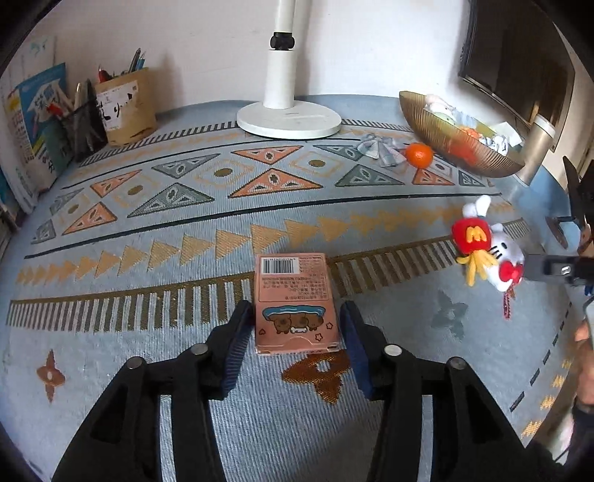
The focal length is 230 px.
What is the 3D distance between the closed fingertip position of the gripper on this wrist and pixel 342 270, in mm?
41

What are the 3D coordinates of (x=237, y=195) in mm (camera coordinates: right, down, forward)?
(-48, -44, 187)

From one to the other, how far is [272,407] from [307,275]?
7.2 centimetres

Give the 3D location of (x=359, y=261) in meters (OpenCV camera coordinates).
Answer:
(0.045, 0.009, 0.152)

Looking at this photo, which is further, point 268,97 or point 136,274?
point 268,97

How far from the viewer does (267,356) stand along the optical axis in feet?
0.357

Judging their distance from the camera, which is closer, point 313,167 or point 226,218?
point 226,218

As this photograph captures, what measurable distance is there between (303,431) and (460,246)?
0.175 metres

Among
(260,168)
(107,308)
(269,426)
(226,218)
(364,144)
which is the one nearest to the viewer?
(269,426)

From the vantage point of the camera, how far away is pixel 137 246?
14.5 cm

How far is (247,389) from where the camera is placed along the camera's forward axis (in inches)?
3.80

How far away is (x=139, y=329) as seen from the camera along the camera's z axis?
108 millimetres

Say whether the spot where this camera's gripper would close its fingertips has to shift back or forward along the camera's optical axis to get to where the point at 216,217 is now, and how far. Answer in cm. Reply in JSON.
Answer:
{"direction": "forward", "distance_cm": 3.8}

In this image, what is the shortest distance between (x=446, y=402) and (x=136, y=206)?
247mm

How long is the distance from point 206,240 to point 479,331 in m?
0.212

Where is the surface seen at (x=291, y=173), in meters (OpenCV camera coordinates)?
(-0.003, -0.072, 0.213)

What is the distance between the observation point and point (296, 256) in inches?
5.00

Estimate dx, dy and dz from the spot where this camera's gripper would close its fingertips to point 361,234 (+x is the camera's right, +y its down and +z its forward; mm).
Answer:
(51, -45, 38)

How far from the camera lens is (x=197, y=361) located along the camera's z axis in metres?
0.068

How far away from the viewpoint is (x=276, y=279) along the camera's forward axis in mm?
118

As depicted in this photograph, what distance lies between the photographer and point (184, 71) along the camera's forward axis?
0.266 m

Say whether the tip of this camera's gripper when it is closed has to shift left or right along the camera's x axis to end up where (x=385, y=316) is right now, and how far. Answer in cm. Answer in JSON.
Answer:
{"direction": "right", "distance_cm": 5.6}

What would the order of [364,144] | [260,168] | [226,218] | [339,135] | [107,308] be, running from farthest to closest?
[339,135] > [364,144] > [260,168] > [226,218] > [107,308]

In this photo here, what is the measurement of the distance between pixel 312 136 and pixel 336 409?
0.903ft

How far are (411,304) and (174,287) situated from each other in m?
0.152

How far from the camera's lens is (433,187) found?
0.747 ft

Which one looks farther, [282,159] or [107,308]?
[282,159]
